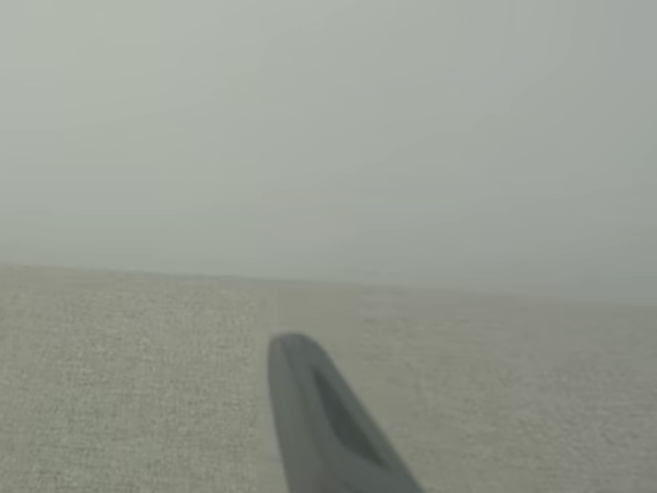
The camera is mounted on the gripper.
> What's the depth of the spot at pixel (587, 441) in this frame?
35.2 cm
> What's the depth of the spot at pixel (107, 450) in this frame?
30.0 cm
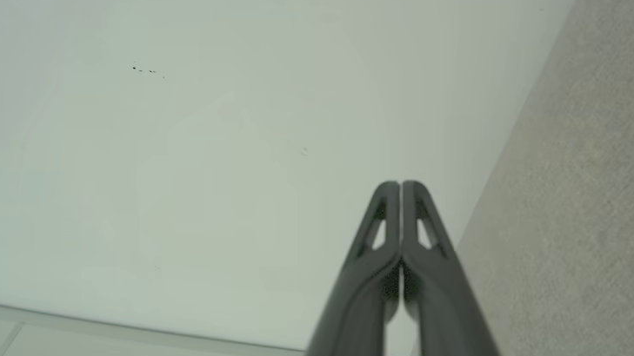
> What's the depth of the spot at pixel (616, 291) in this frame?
19.9 cm
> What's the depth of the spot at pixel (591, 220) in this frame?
23.1 cm
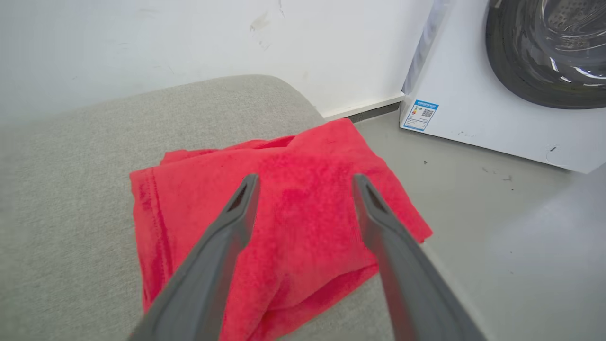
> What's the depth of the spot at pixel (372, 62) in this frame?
68.7 cm
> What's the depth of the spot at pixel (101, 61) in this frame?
41.7 cm
